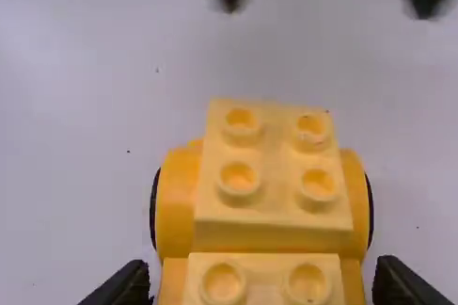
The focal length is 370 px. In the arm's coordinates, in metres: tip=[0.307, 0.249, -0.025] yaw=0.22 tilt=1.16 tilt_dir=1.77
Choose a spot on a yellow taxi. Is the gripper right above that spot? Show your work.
Yellow taxi: pixel (272, 173)
Where the gripper would land: (266, 279)
Gap right in the picture ≈ 0.000 m
Gap up in the picture ≈ 0.014 m
Picture right, in the arm's axes = (cos(yaw), sin(yaw)) = (cos(0.22), sin(0.22)) = (0.976, 0.218)
Picture up, in the arm's axes = (-sin(yaw), cos(yaw)) = (-0.218, 0.976)
Move = gap right · picture right + gap up · picture up = 0.000 · (0.976, 0.218) + 0.014 · (-0.218, 0.976) = (-0.003, 0.014) m
Target = tip + move = (0.307, 0.249) + (-0.003, 0.014) = (0.304, 0.263) m
Length of the move = √((-0.003)² + 0.014²) = 0.014 m
Lined up (within 0.02 m)? 0.014 < 0.02, so yes
